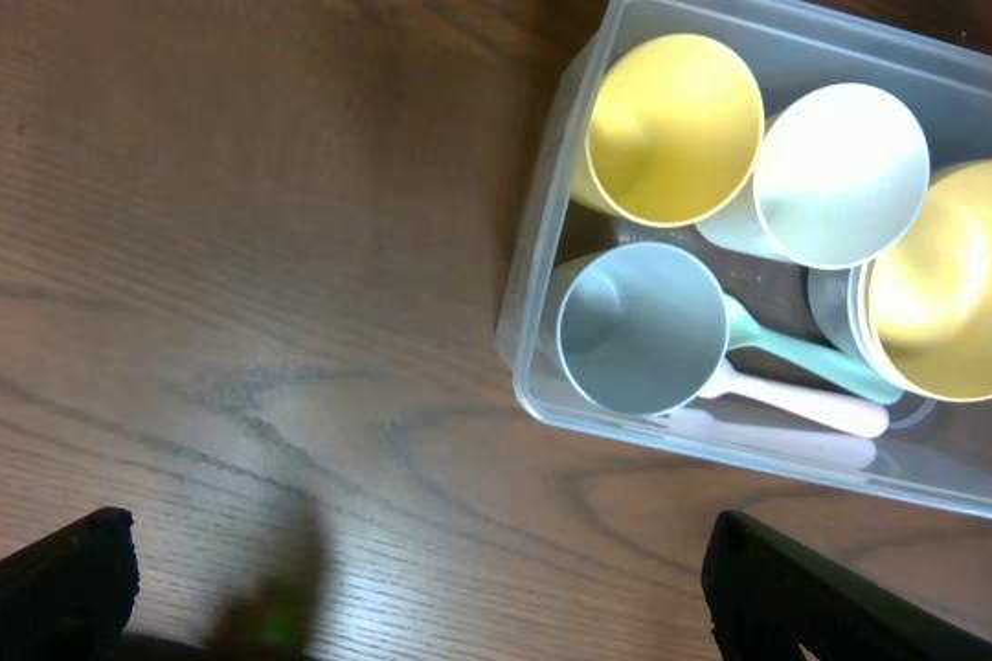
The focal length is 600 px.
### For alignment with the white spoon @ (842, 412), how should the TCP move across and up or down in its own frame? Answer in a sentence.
The gripper should go 25.7 centimetres to the right and 12.7 centimetres down.

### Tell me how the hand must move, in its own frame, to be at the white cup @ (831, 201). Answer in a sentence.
Measured from the fingertips in the gripper frame, the white cup @ (831, 201) lies 19.0 centimetres to the right, 0.7 centimetres up and 19.6 centimetres forward.

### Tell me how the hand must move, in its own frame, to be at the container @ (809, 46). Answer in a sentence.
Measured from the fingertips in the gripper frame, the container lies 16.5 centimetres to the right, 7.0 centimetres up and 20.3 centimetres forward.

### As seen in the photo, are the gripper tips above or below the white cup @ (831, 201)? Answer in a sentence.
In the photo, the gripper tips are below the white cup @ (831, 201).

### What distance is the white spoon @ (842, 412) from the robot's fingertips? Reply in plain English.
Straight-line range from the fingertips to the white spoon @ (842, 412): 36.5 centimetres.

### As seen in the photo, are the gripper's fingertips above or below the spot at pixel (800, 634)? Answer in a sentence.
In the photo, the gripper's fingertips are above the spot at pixel (800, 634).

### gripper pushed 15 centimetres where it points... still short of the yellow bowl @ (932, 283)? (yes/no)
yes

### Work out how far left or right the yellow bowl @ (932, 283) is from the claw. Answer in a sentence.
To line the gripper up with the yellow bowl @ (932, 283), it needs to move 28.9 centimetres to the right.

